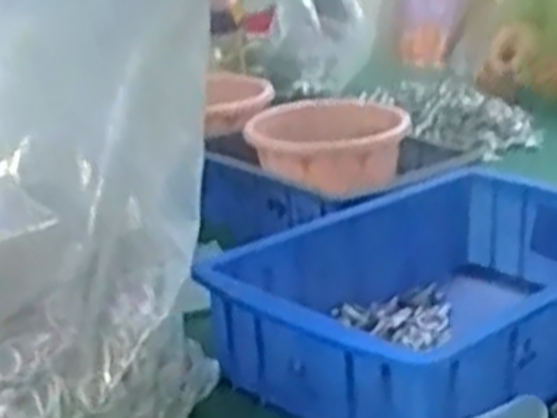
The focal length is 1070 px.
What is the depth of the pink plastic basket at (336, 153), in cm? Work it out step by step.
Endpoints: (243, 132), (408, 132)
Real size ≈ 15.6 cm
Size in pixels = 408 − 243 = 165 px
Distance from the camera = focal length × real size / size in pixels = 1070 × 15.6 / 165 = 101.2 cm
